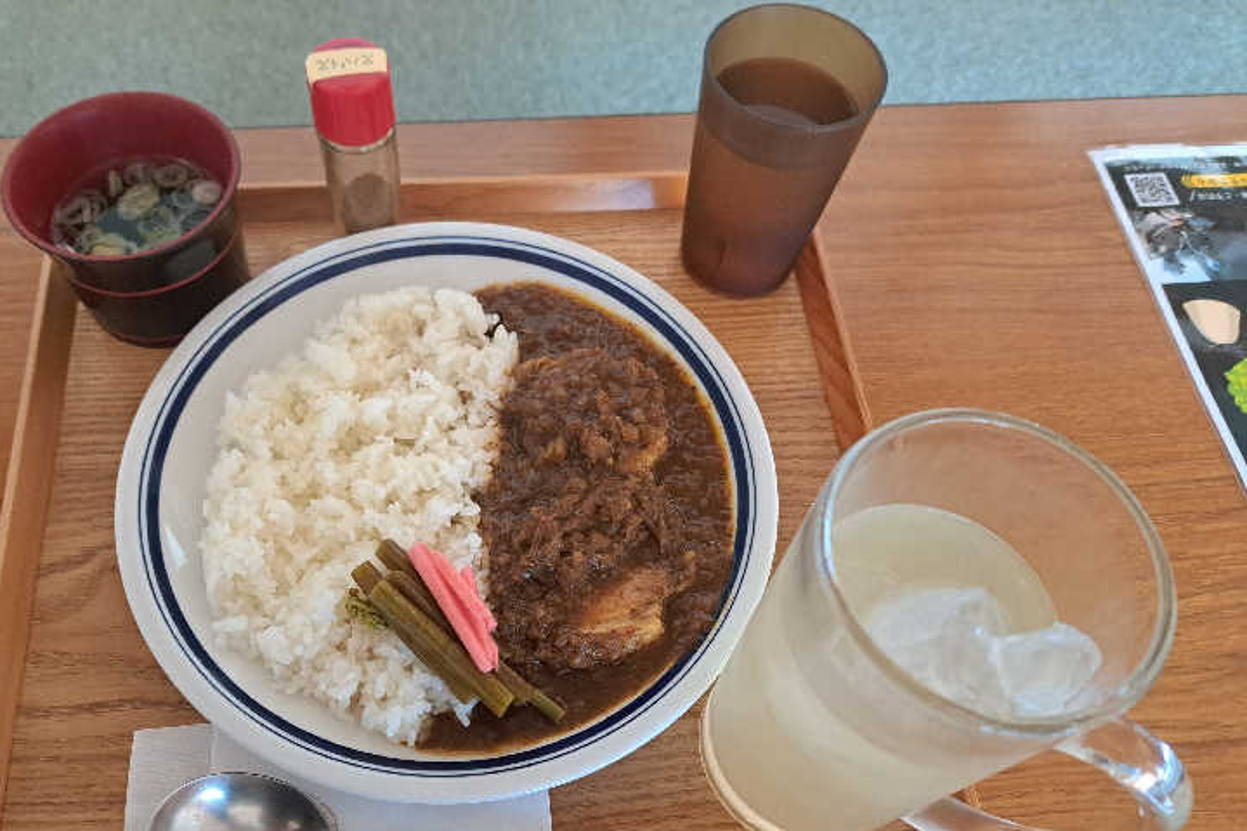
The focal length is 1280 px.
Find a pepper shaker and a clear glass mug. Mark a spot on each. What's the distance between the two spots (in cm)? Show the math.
Pepper shaker: at (356, 130), depth: about 52.7 cm
Clear glass mug: at (895, 729), depth: about 36.0 cm
Offset in the image plane: about 28.2 cm
Depth offset = 52.7 - 36.0 = 16.7 cm
Distance = sqrt(offset in the image plane^2 + depth offset^2) = sqrt(28.2^2 + 16.7^2) = 32.8 cm
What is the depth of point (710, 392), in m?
0.53
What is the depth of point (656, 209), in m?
0.61
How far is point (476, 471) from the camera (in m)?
0.53
